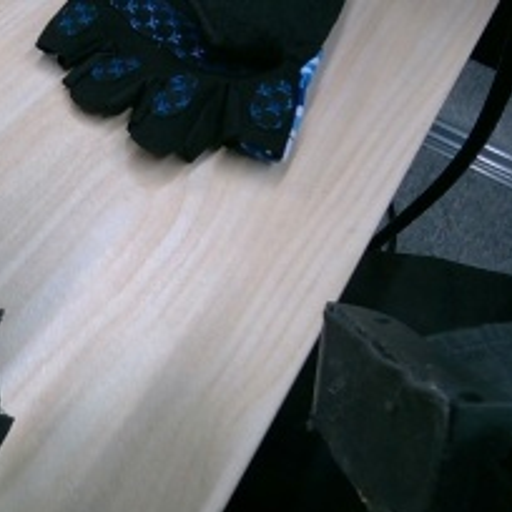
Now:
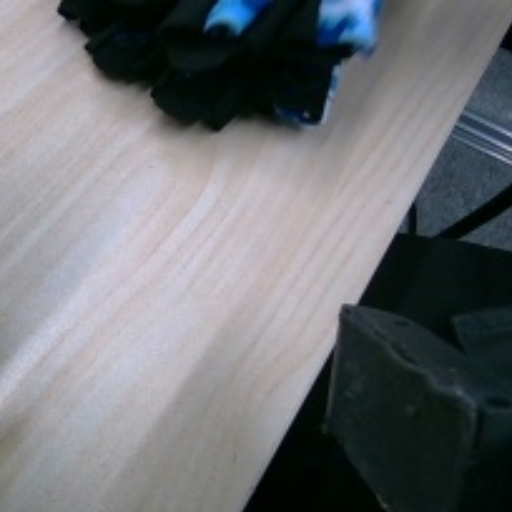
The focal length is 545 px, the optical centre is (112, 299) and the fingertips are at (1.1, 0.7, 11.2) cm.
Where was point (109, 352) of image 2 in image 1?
[82, 381]
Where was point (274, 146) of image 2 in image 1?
[243, 177]
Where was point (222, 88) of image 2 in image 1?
[193, 122]
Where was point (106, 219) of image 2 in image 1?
[81, 250]
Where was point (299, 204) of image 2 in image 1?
[267, 234]
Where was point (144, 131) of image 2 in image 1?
[118, 164]
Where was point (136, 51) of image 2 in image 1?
[113, 86]
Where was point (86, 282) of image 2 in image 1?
[62, 311]
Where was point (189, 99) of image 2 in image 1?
[163, 132]
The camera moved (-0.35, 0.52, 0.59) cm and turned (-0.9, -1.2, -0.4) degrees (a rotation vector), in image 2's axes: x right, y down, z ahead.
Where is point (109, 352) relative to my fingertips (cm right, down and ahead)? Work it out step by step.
Match in image 1: (82, 381)
Lens distortion: small
Without the rotation = (82, 381) rotated by (0.9, 1.2, 0.4) degrees = (93, 372)
Shift in y = 372 - 352 = 20 px
Pixels from centre = 372 - 299 = 73 px
Depth = (focal length · move down - pixels from centre · move ahead) / shift = (545 · 0.52 - 73 · 0.59) / 20 = (283.4 - 43.07) / 20 = 240.33 / 20 = 12.0 cm
Right of the camera = (x - centre x) · depth / focal length = (109 - 112) · 12.0 / 545 = -0.1 cm
Down from the camera = (y - centre y) · depth / focal length = (352 - 299) · 12.0 / 545 = 1.2 cm
From the fingertips = (right, down, depth) - fingertips = (-0.1, 1.2, 12.0) - (1.1, 0.7, 11.2) = (-1.2, 0.5, 0.8) cm
Would the fingertips close on that exact spot? maybe
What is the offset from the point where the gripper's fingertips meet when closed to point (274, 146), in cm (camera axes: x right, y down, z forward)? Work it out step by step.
Match in image 1: (243, 177)
Lens distortion: small
Without the rotation = (243, 177) rotated by (0.9, 1.2, 0.4) degrees = (257, 168)
Shift in y = 168 - 146 = 22 px
Pixels from centre = 168 - 299 = -131 px
Depth = (focal length · move down - pixels from centre · move ahead) / shift = (545 · 0.52 - (-131) · 0.59) / 22 = (283.4 - (-77.29)) / 22 = 360.69 / 22 = 16.4 cm
Right of the camera = (x - centre x) · depth / focal length = (274 - 112) · 16.4 / 545 = 4.9 cm
Down from the camera = (y - centre y) · depth / focal length = (146 - 299) · 16.4 / 545 = -4.6 cm
From the fingertips = (right, down, depth) - fingertips = (4.9, -4.6, 16.4) - (1.1, 0.7, 11.2) = (3.8, -5.3, 5.2) cm
Would the fingertips close on that exact spot? no
